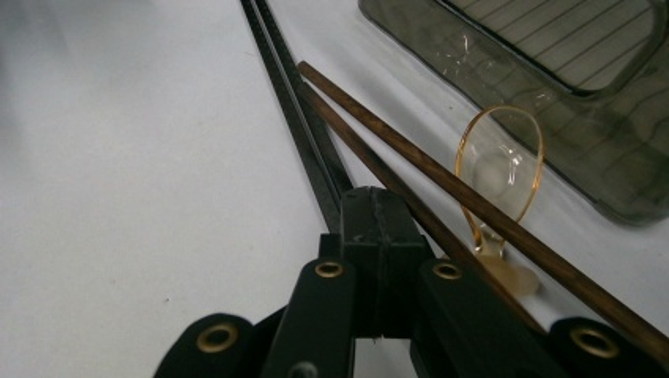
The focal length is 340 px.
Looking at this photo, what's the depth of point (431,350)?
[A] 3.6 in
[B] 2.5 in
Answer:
B
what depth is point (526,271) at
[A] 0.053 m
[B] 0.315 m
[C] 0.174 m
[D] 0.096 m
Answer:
D
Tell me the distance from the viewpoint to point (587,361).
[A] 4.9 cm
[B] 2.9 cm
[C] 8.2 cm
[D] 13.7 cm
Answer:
A
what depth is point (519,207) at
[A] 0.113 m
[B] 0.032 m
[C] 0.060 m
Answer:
A
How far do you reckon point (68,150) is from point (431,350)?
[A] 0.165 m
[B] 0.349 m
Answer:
A
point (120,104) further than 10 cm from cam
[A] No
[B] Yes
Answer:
B
